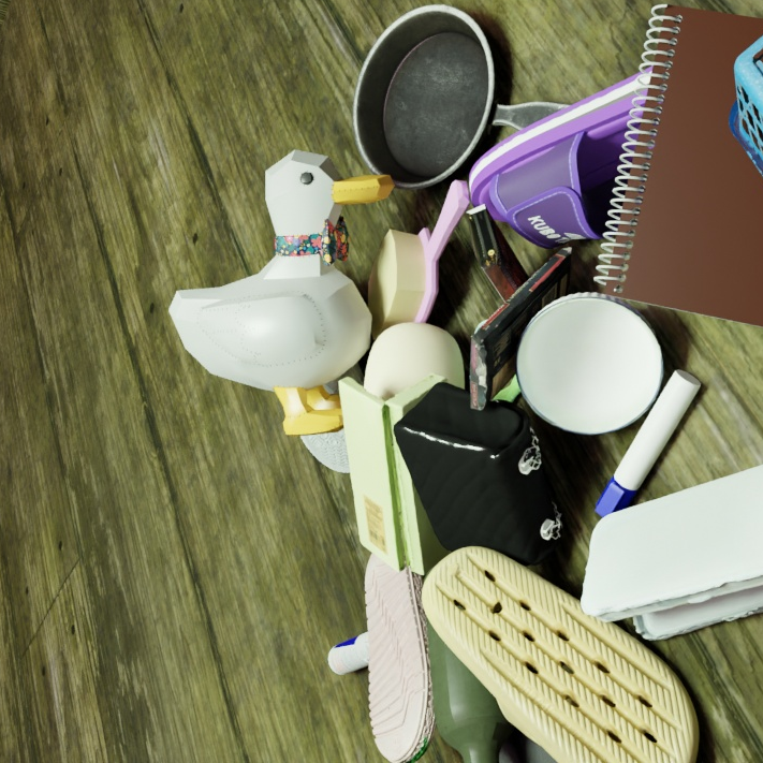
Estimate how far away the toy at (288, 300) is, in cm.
96.4
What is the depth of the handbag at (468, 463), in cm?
84.8
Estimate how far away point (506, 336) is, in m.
0.81
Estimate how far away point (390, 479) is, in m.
0.87
